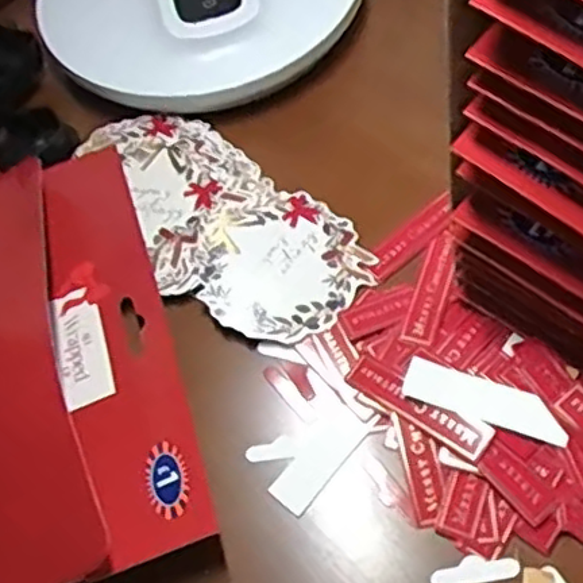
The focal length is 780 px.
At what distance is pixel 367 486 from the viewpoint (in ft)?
0.936

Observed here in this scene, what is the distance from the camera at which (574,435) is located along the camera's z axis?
275 millimetres

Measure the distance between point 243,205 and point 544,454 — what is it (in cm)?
15.8

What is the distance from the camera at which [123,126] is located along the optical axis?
374 millimetres

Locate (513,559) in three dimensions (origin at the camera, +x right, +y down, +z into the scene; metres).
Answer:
(0.075, 0.090, 0.267)

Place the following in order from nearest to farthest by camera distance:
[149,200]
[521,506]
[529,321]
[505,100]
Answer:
1. [505,100]
2. [521,506]
3. [529,321]
4. [149,200]

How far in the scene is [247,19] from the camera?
0.367 m

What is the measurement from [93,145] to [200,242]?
83 millimetres

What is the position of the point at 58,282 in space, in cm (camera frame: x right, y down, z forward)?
(-9.8, -0.4, 33.0)

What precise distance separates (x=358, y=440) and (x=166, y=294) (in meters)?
0.100

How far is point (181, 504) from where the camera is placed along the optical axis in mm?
266

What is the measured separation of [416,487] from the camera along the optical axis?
0.920 ft

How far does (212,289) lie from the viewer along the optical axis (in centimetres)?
32.3

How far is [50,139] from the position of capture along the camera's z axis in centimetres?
36.6

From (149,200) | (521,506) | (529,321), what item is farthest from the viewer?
(149,200)

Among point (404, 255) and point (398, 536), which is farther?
point (404, 255)

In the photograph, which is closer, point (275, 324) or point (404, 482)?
point (404, 482)

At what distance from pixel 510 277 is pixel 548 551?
0.308 ft

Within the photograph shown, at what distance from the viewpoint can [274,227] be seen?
1.095ft

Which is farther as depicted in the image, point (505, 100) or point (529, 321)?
point (529, 321)

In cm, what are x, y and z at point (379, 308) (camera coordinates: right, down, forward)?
(3.6, 0.7, 31.7)

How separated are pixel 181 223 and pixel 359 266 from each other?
0.079 meters

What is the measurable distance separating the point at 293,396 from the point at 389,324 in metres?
0.047
